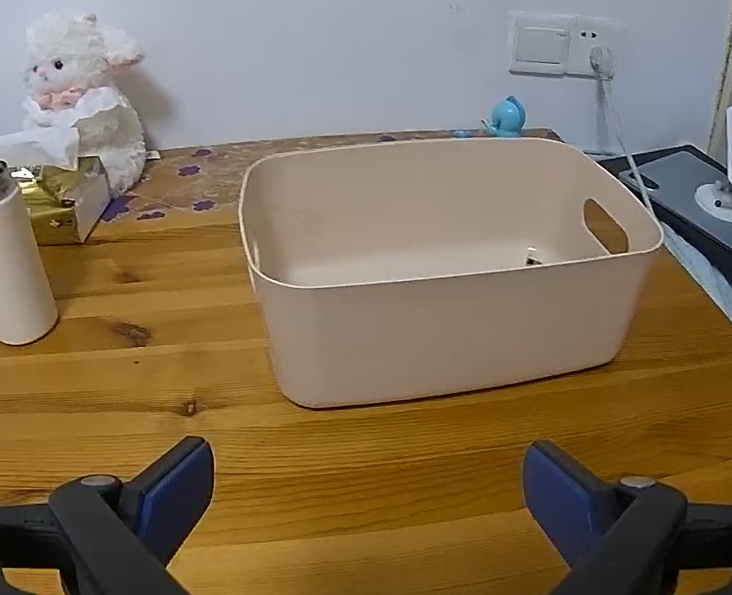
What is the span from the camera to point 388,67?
0.830 meters

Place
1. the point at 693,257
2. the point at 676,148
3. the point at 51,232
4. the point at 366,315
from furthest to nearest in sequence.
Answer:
the point at 676,148, the point at 693,257, the point at 51,232, the point at 366,315

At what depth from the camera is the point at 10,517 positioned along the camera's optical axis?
0.289 ft

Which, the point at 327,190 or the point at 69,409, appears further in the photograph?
the point at 327,190

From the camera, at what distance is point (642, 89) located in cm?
90.3

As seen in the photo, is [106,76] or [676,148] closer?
[106,76]

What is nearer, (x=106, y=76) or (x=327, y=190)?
(x=327, y=190)

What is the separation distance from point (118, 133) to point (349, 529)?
0.564 meters

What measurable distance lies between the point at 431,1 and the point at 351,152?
0.374 metres

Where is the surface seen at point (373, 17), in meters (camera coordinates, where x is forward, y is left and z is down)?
(0.785, -0.009, -0.370)

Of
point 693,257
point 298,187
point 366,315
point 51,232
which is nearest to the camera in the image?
point 366,315

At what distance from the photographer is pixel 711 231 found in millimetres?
751

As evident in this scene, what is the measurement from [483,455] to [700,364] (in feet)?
0.735

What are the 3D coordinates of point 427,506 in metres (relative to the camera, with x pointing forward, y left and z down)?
(0.389, -0.039, 0.133)

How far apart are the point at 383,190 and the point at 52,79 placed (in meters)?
0.423

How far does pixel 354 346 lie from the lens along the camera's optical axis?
0.407 metres

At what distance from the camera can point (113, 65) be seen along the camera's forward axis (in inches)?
26.71

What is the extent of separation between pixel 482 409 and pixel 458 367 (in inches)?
1.72

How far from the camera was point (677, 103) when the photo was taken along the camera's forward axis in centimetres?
92.3

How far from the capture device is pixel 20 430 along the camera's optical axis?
1.413 feet

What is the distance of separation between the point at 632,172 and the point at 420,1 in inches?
15.29

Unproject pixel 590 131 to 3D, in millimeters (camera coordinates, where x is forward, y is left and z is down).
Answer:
(935, -352, -261)

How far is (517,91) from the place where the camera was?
87.9 cm
